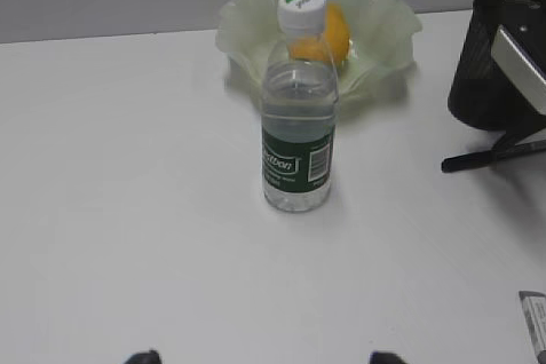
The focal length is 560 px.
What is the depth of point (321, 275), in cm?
43.5
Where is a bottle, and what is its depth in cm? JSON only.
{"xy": [299, 84], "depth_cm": 39.9}
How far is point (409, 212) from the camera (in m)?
0.48
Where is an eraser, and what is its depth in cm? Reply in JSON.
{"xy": [536, 305], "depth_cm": 40.4}
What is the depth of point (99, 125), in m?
0.57
